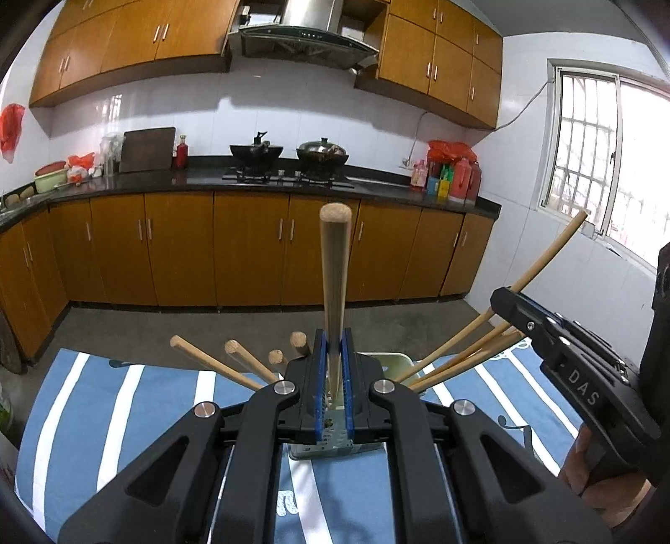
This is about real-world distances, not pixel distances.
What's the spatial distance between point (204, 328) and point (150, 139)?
1.30 meters

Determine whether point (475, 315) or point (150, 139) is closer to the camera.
Point (150, 139)

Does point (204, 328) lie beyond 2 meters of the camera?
No

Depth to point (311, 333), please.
1.43 meters

